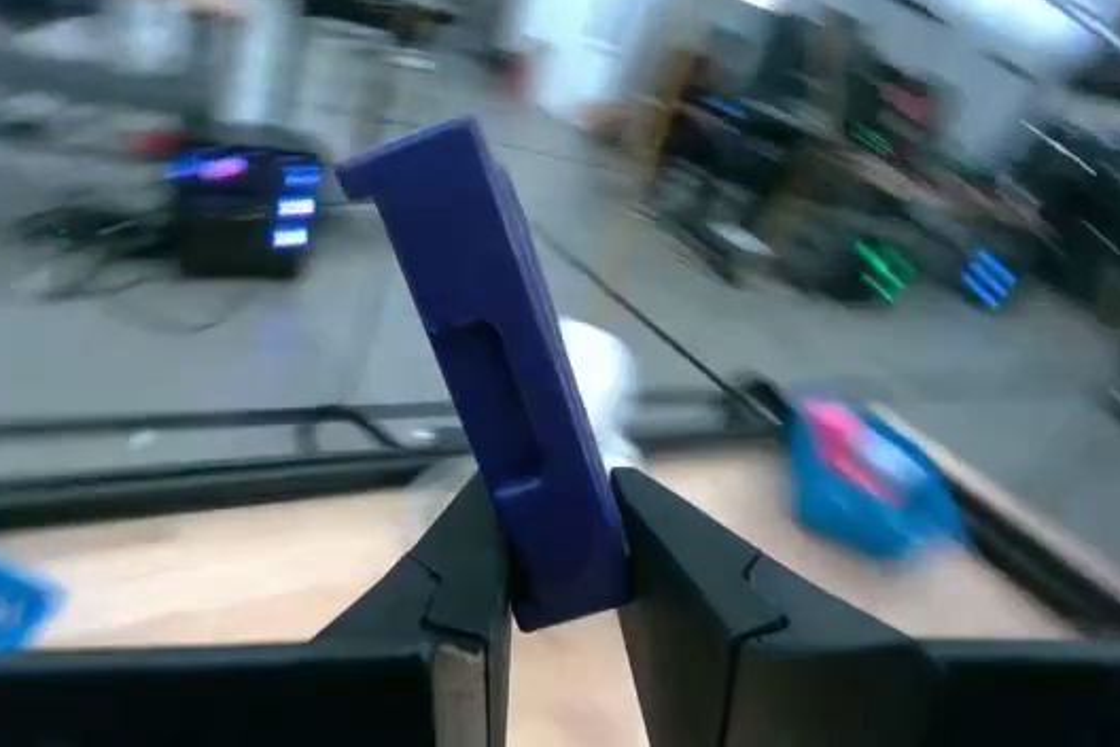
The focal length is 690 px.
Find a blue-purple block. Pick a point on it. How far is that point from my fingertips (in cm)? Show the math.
Where the fingertips would meet: pixel (554, 492), depth ≈ 11.0 cm
Blue-purple block: pixel (486, 346), depth ≈ 8.2 cm
Forward = object depth - fingertip depth = 8.2 - 11.0 = -2.8 cm
Right of the fingertips ≈ -1.1 cm
Down from the fingertips ≈ -2.2 cm
Total distance = √(forward² + right² + down²) = √((-2.8)² + (-1.1)² + (-2.2)²) = 3.7 cm
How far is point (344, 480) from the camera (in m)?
0.42
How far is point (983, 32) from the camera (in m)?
3.86
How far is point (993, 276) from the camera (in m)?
4.11
